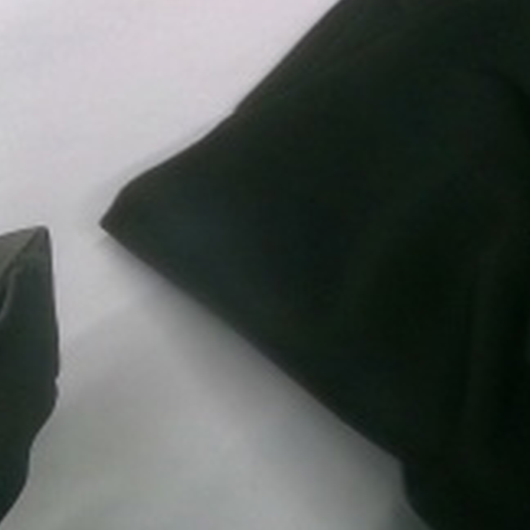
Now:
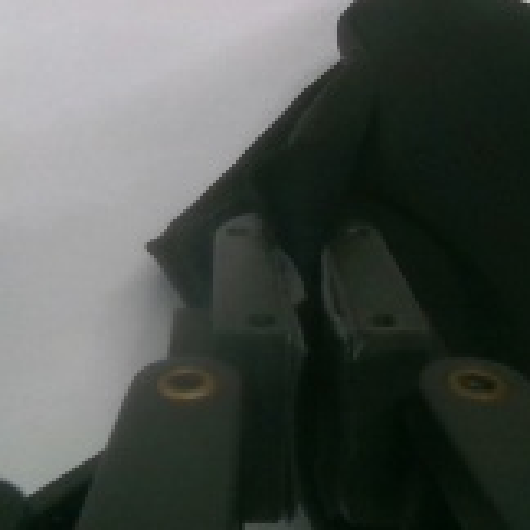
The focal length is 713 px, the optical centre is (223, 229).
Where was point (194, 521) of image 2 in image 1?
on the gripper
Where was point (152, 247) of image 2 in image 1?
moved
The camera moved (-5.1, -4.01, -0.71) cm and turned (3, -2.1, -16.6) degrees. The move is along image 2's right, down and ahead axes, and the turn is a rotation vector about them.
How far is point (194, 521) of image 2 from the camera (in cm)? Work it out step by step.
In image 1: it moves with the camera, so can't triangulate
Depth ≈ 5.5 cm
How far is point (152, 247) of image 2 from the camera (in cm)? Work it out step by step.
In image 1: it moved, so can't triangulate
Depth ≈ 15.0 cm
